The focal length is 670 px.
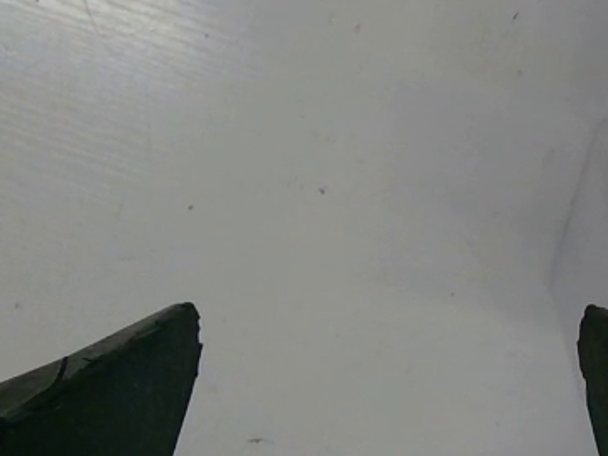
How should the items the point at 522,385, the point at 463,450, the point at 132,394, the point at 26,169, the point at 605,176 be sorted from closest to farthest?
1. the point at 132,394
2. the point at 605,176
3. the point at 26,169
4. the point at 522,385
5. the point at 463,450

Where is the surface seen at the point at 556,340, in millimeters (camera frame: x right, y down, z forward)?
(122, 55, 306)

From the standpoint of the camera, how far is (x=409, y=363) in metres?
0.325

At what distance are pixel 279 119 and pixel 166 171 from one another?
55mm

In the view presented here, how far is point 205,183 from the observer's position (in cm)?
29.1

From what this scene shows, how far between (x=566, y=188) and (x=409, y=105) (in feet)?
0.249

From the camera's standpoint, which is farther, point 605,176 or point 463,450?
point 463,450

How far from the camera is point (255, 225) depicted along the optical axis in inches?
11.71

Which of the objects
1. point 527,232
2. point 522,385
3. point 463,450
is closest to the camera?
point 527,232

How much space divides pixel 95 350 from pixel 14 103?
0.197 meters

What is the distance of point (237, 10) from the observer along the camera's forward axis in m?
0.253

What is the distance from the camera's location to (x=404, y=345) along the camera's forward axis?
320mm

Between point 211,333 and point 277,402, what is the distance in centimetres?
5.3

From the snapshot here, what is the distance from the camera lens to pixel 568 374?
31.5cm

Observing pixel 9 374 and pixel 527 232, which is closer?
pixel 527 232

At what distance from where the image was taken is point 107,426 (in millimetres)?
112

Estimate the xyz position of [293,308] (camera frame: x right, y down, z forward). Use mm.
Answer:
(-4, 38, 317)

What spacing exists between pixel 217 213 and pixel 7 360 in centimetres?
14.5

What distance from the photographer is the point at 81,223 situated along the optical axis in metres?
0.310

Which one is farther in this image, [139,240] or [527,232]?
[139,240]

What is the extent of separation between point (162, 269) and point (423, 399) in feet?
0.471

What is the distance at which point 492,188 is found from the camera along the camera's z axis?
10.73 inches

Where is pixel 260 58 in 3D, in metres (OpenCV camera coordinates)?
(-0.016, -0.065, 0.260)
